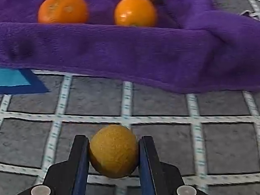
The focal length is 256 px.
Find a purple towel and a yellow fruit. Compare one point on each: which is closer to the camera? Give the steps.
Purple towel: pixel (67, 49), depth ≈ 17.1 cm
Yellow fruit: pixel (114, 156), depth ≈ 10.6 cm
Compare the depths: 10.6 < 17.1
Answer: yellow fruit
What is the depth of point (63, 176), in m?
0.087
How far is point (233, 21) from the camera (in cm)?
15.4
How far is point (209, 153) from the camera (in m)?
0.133
